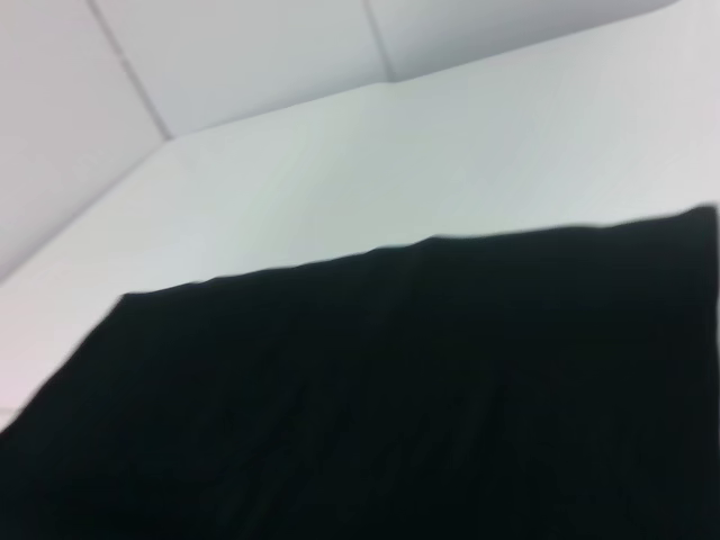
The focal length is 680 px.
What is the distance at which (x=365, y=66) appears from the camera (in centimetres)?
93.1

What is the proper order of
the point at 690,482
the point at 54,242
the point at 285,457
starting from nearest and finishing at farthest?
the point at 690,482
the point at 285,457
the point at 54,242

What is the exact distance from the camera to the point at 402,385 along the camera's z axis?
0.417 meters

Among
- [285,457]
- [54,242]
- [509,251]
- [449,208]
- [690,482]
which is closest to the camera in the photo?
[690,482]

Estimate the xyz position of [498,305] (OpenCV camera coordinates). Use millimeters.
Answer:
(87, 22, 446)

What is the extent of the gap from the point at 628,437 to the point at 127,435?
0.333 meters

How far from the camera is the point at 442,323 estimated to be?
45.3 cm

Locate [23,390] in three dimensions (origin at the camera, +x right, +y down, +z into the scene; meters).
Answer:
(-0.302, 0.105, 0.606)

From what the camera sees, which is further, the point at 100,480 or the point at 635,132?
the point at 635,132

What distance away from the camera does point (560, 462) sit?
0.328m

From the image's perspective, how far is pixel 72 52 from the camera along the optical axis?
0.989 m

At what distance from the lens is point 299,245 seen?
25.03 inches

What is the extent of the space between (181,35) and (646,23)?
614mm

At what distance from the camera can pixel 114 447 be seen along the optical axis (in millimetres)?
478

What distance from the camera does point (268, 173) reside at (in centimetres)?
83.0

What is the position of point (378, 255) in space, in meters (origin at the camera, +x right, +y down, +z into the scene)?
(0.010, -0.013, 0.558)

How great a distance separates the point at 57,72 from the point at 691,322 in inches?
35.93

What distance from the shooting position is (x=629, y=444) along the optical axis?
0.323 meters

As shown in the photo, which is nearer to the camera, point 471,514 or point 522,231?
point 471,514

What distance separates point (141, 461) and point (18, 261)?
60.4 centimetres

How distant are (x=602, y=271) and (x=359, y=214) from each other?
265 millimetres

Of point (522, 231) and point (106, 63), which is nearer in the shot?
point (522, 231)

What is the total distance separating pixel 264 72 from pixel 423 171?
417 millimetres
